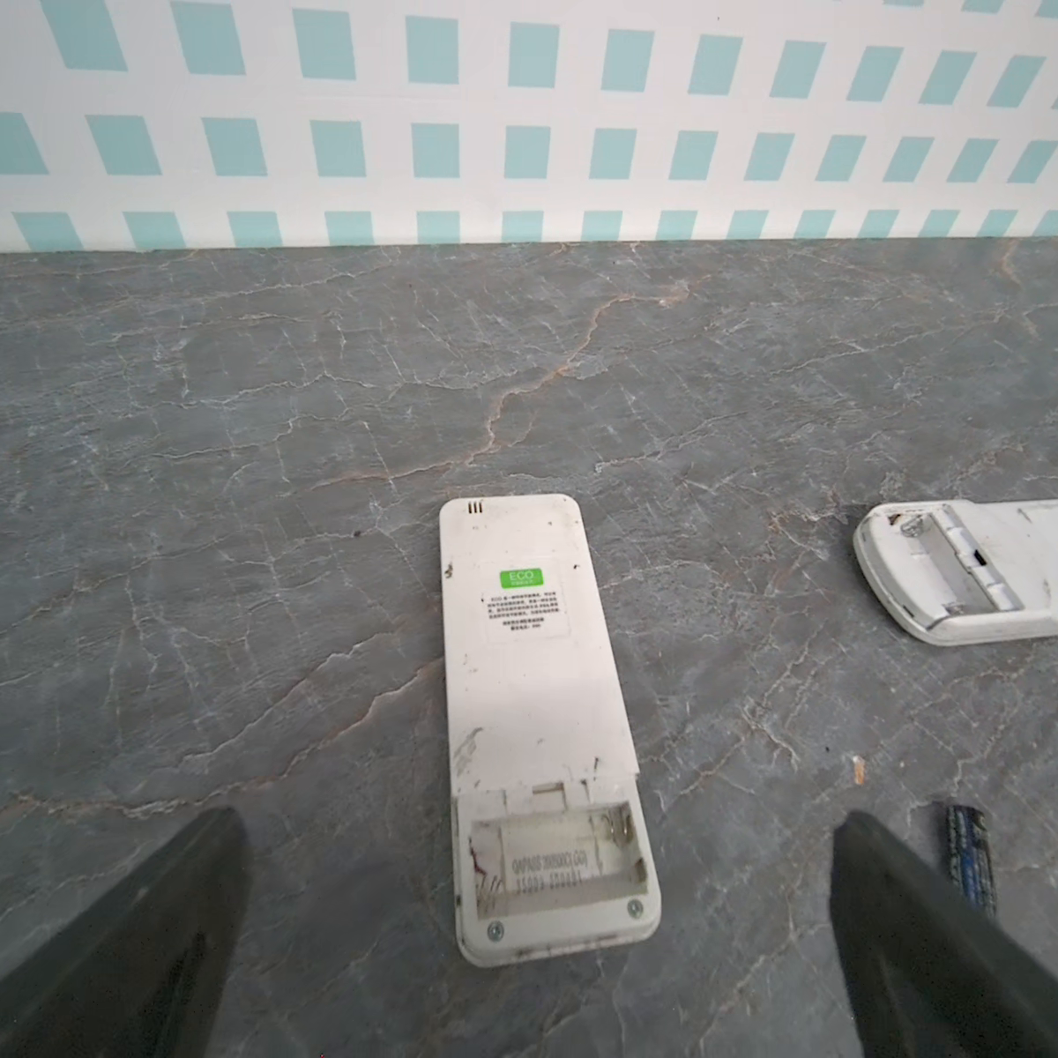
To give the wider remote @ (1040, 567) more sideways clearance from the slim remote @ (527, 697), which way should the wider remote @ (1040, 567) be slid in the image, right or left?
Right.
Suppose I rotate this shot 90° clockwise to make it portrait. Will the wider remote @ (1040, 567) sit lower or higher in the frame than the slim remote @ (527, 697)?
Lower.
